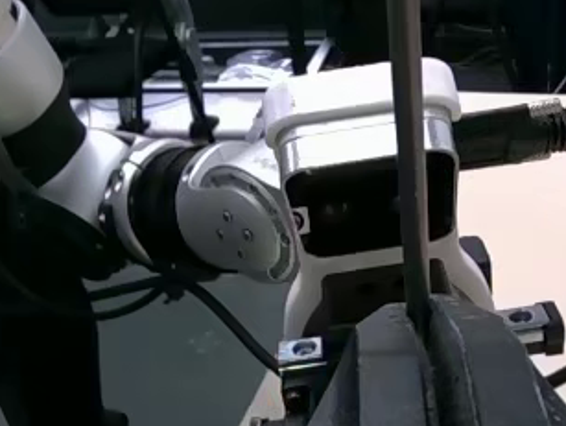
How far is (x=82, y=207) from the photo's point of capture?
0.362 m

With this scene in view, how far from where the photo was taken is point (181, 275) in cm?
35.9

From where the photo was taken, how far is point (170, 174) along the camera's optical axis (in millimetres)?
334

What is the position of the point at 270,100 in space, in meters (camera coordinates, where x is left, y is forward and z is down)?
(0.003, 0.200, -0.030)

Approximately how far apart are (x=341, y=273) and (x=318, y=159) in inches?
1.41

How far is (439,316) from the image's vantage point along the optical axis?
8.5 centimetres

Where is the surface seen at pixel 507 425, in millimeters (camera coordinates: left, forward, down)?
(-21, 65, 20)

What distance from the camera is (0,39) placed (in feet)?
1.046

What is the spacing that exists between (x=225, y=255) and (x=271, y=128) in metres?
0.135

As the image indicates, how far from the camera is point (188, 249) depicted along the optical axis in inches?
13.14

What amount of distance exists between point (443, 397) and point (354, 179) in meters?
0.107

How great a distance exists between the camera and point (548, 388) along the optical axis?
0.070m

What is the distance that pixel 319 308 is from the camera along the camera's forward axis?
0.661 feet

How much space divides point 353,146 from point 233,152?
5.45 inches

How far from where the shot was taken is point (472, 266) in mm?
198

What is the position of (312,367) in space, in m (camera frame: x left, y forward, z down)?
(-0.008, 0.183, 0.040)

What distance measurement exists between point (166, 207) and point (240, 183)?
0.175ft
